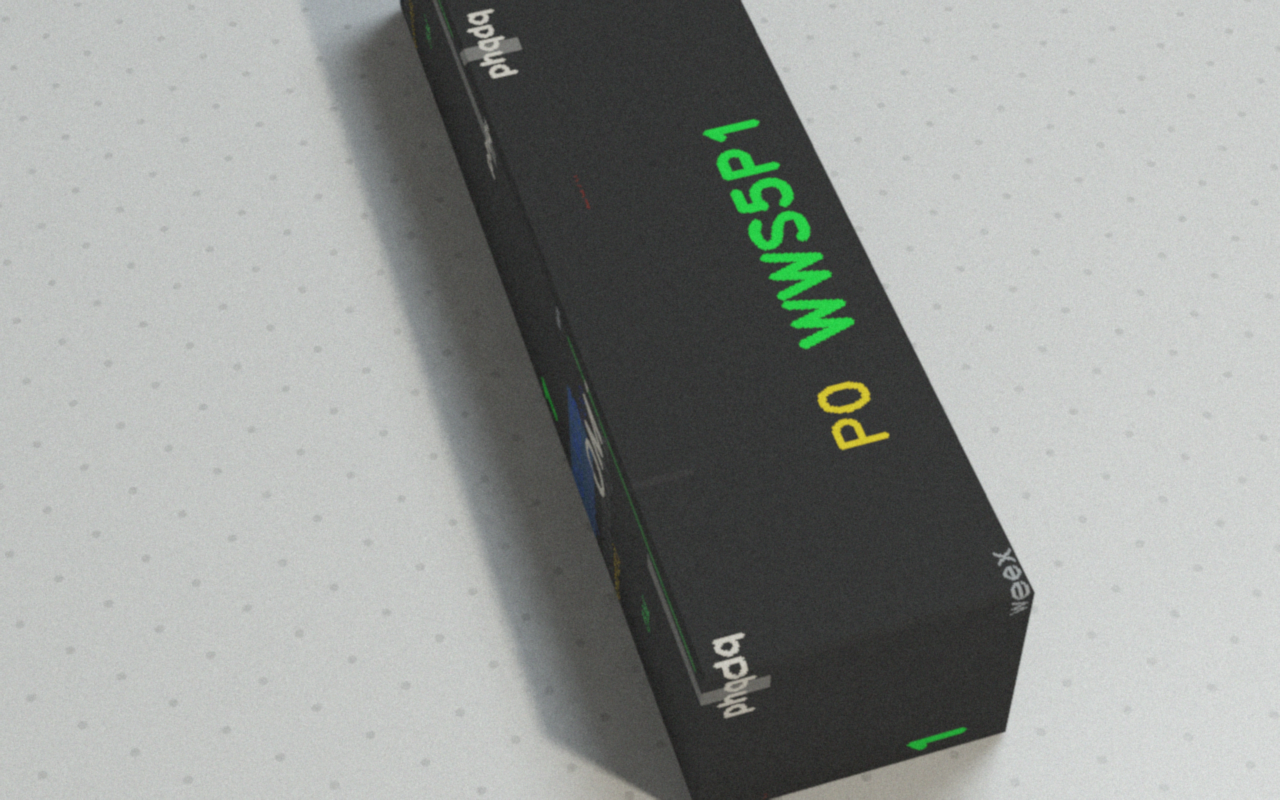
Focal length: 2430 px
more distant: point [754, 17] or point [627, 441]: Point [754, 17]
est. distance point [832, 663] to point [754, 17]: 0.174 metres
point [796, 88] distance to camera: 0.462 metres
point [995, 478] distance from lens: 0.405 metres
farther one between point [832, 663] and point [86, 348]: Point [86, 348]
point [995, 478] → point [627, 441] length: 0.076 metres
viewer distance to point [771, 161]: 0.395 metres
